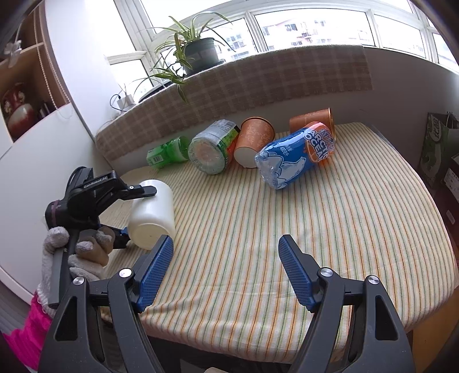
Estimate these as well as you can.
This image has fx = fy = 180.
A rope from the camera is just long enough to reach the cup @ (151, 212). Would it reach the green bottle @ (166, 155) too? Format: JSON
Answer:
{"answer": "no"}
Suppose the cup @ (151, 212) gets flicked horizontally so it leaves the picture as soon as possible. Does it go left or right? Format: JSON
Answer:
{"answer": "left"}
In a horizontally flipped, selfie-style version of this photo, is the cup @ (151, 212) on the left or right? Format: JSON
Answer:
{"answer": "right"}
